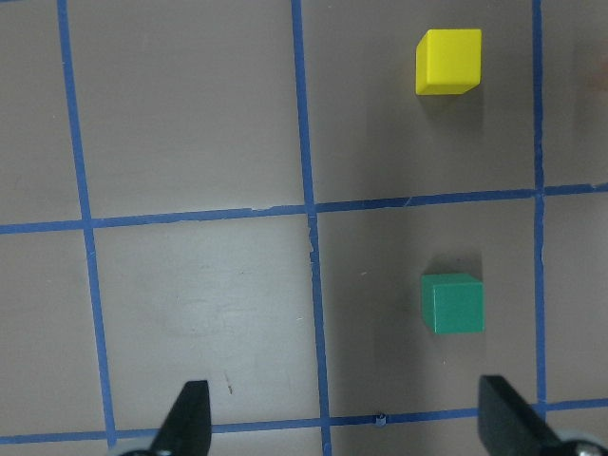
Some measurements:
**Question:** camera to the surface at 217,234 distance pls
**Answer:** Close to 0.470 m.

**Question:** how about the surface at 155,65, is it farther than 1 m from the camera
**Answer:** Nope.

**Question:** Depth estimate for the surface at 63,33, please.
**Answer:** 0.451 m from the camera.

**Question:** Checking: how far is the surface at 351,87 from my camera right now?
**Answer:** It's roughly 0.455 m from the lens.

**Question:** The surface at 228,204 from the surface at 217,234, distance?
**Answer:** Around 0.034 m, point to point.

